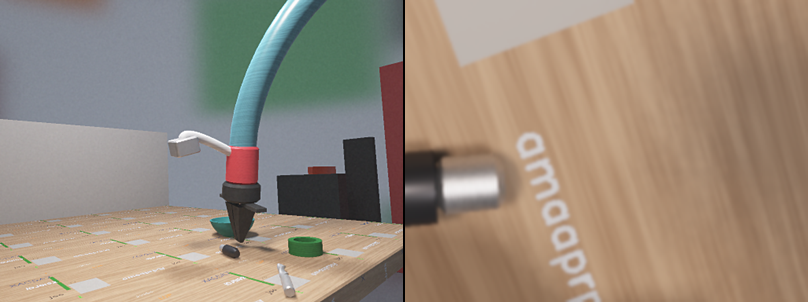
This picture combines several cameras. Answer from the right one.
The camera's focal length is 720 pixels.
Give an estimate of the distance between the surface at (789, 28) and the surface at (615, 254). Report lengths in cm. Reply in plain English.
Somewhere around 6.4 cm.
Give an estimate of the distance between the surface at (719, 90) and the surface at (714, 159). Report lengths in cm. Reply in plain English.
Somewhere around 1.6 cm.
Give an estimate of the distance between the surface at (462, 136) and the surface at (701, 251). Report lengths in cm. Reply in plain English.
Somewhere around 6.3 cm.
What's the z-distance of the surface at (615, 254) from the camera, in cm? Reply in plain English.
17.0 cm from the camera.
